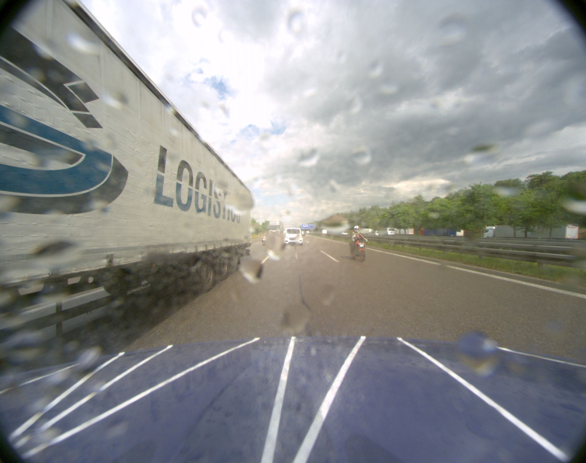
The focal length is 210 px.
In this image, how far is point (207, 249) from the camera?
5.36m

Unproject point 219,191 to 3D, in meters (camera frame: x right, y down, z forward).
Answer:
(-2.28, -1.31, 6.31)

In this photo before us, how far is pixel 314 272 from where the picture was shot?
27.0ft

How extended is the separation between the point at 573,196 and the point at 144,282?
46.9 metres

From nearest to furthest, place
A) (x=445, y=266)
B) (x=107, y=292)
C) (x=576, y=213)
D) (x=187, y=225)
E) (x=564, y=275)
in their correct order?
(x=107, y=292), (x=187, y=225), (x=564, y=275), (x=445, y=266), (x=576, y=213)

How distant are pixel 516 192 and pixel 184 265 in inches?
1967

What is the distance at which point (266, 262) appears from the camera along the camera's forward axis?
37.5 ft

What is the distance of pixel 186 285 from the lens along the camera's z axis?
187 inches

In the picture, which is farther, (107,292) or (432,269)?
(432,269)

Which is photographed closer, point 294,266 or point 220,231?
point 220,231

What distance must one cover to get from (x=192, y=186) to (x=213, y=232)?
1.55 metres

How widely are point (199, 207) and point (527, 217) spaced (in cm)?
4909

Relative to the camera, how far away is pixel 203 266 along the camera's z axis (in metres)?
5.24

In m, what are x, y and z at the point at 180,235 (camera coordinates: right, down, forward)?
(-2.23, 0.04, 4.04)

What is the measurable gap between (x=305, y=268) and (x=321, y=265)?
1.09 metres

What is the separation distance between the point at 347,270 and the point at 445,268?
16.2 feet

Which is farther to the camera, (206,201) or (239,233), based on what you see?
(239,233)

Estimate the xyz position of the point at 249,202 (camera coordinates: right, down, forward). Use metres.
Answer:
(-2.34, -1.63, 10.81)

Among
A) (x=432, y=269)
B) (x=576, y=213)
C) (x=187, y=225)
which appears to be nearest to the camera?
(x=187, y=225)

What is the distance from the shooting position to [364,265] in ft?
31.3

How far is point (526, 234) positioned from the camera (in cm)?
4729

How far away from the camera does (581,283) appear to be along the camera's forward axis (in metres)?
5.16

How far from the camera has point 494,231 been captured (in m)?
55.3
